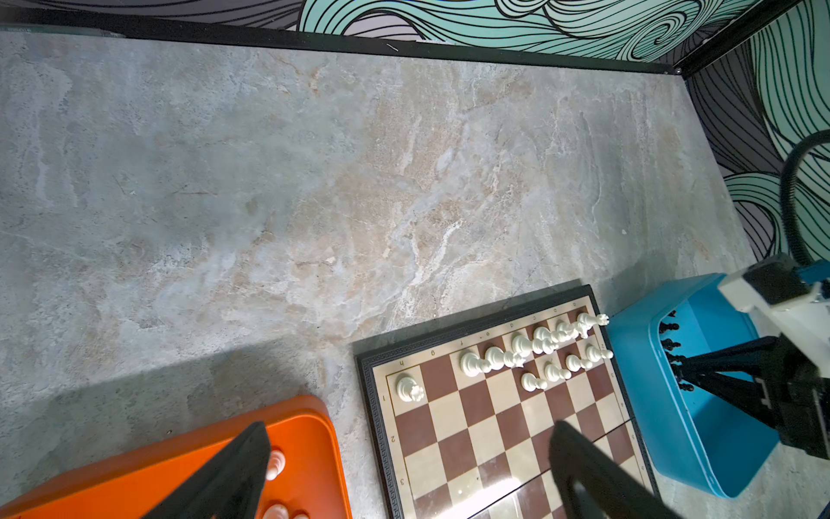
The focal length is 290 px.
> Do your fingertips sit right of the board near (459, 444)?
nope
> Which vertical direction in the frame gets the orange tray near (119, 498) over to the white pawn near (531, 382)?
up
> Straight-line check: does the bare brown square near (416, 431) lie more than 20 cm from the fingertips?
nope
